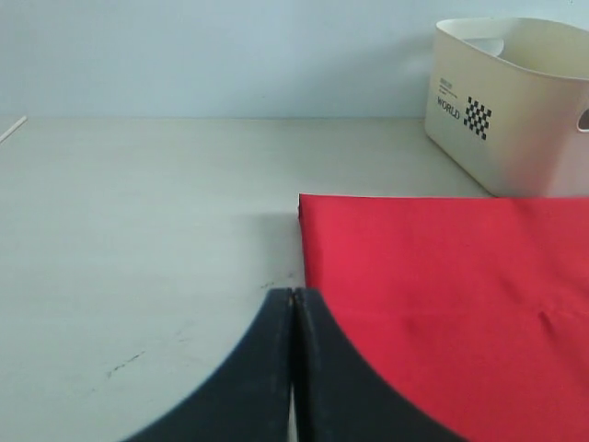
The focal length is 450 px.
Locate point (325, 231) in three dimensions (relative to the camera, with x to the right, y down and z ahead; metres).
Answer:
(0.030, 0.029, 0.413)

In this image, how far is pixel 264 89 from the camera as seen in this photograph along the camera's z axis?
0.628m

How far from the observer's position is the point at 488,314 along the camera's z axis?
13.48 inches

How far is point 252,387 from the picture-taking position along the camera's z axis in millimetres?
72

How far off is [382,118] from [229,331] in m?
0.428

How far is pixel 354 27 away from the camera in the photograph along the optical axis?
1.916 ft

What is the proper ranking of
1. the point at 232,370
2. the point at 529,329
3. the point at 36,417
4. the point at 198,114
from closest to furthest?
1. the point at 232,370
2. the point at 36,417
3. the point at 529,329
4. the point at 198,114

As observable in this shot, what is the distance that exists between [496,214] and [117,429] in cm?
36.7

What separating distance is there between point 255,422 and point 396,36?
601 mm

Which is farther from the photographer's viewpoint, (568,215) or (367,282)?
(568,215)

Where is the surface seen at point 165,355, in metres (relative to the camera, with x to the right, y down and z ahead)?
(-0.089, 0.108, 0.317)

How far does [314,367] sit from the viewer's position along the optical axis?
0.079 meters

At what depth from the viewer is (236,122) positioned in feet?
2.127

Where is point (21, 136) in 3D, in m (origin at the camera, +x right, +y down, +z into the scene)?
(-0.355, -0.083, 0.600)

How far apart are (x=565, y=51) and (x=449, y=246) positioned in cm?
33.9

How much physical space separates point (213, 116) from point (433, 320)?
0.433 meters

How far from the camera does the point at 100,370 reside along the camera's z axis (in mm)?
306

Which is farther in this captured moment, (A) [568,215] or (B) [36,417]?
(A) [568,215]

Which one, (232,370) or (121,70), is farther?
(121,70)

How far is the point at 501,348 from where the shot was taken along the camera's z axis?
0.316 metres

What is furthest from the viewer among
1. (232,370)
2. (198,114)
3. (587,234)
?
(198,114)

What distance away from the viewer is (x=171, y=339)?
0.328 meters

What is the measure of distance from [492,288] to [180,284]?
253mm
